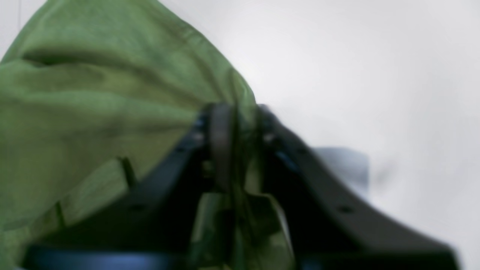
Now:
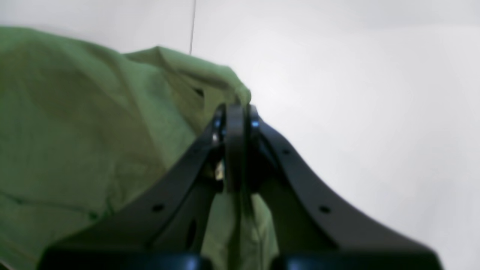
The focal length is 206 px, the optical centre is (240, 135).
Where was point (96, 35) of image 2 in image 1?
out of view
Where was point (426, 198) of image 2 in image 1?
[404, 143]
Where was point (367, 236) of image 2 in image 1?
on the gripper
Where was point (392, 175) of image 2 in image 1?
[332, 127]
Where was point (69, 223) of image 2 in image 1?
out of view
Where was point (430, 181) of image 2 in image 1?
[397, 113]
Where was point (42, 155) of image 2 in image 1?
out of view
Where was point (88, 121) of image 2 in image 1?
out of view
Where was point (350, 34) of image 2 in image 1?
out of view
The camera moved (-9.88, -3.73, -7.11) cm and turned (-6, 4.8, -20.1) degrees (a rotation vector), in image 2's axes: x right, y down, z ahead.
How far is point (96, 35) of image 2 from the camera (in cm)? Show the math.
Match in image 1: out of view, so can't triangulate
Depth ≈ 21.5 cm
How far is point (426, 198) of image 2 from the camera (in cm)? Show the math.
Match in image 1: (404, 143)
Lens distortion: small
Corrected for the turn = (404, 143) rotated by (6, -4.8, 20.1) degrees = (368, 171)
Parallax in x = 368 − 426 = -58 px
Pixels from centre = 368 − 240 = 128 px
Depth = (focal length × move right − pixels from centre × move ahead) / parallax = (206 × (-9.88) − 128 × (-7.11)) / (-58) = (-2035.28 − (-910.08)) / (-58) = -1125.2 / (-58) = 19.4 cm
